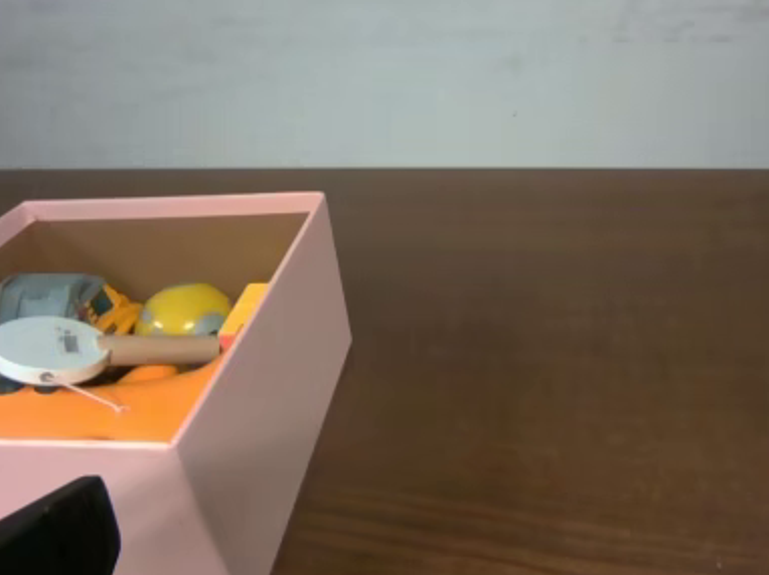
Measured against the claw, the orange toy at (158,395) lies left.
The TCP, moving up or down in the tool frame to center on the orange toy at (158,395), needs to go 99 mm down.
